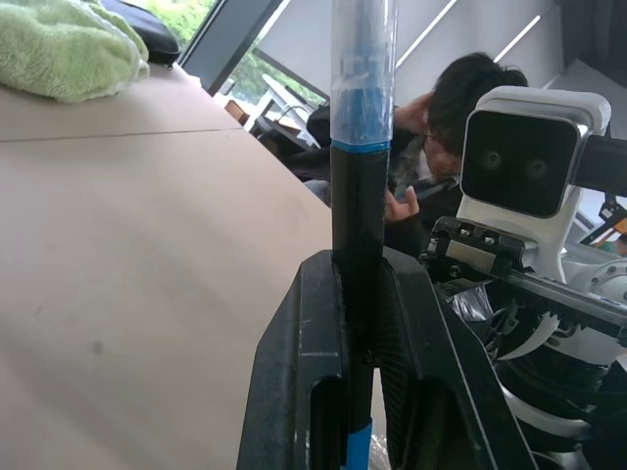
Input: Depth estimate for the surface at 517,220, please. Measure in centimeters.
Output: About 15.7cm
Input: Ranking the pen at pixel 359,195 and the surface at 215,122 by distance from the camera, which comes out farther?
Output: The surface at 215,122
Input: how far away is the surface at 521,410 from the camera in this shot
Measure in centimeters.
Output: About 23.2cm
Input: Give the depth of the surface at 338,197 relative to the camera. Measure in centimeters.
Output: About 8.0cm
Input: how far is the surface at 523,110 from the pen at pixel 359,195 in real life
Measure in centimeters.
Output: About 10.3cm
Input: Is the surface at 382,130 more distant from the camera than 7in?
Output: No
